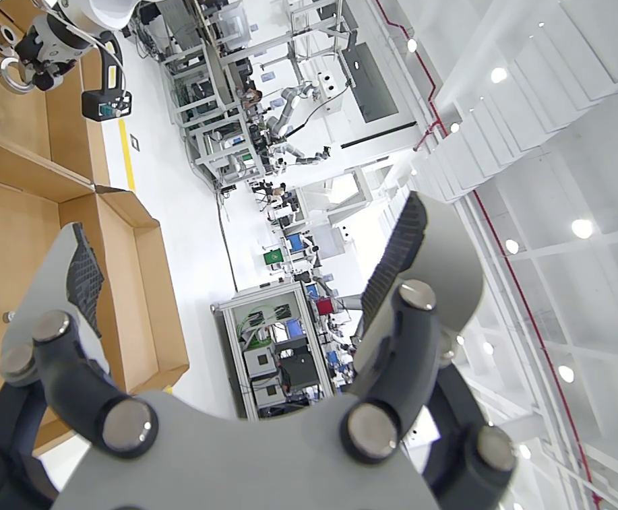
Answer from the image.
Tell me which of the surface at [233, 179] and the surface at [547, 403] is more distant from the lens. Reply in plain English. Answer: The surface at [547, 403] is further away.
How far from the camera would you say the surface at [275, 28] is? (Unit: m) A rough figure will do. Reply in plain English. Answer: The surface at [275, 28] sits about 5.1 m away.
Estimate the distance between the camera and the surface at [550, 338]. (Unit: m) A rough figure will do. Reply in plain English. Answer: It's roughly 5.3 m from the lens.
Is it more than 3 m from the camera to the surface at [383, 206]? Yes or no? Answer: yes
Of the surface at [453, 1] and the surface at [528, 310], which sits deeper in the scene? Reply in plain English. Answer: Probably the surface at [528, 310].
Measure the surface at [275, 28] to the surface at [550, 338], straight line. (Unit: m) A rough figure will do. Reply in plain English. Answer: Around 6.5 m.
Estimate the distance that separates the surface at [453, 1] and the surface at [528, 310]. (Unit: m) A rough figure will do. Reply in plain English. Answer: About 4.5 m apart.
